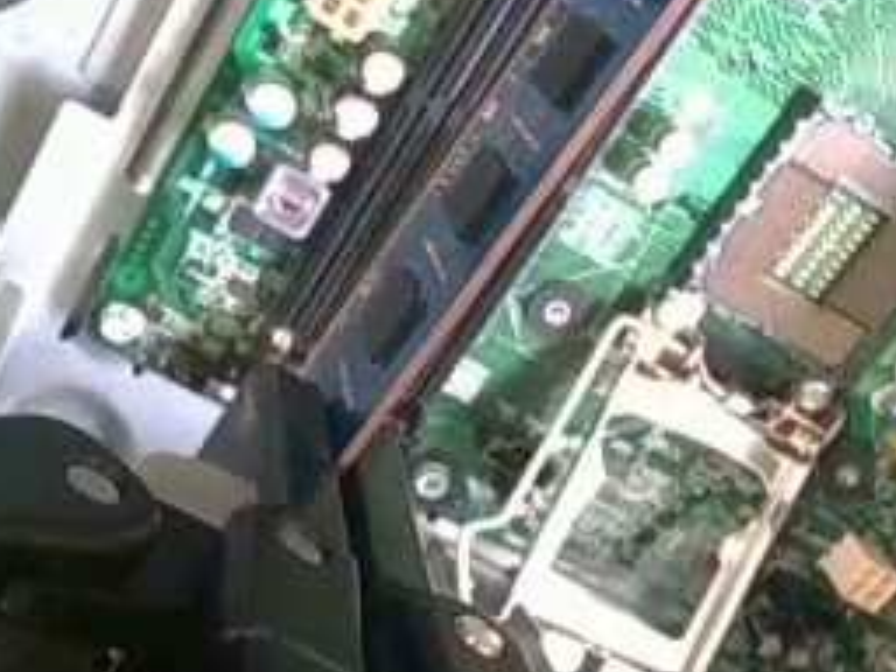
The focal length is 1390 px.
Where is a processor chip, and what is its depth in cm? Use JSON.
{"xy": [838, 232], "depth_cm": 26.5}
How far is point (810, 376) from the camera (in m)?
0.278
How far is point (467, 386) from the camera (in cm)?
28.0
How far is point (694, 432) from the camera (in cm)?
27.7
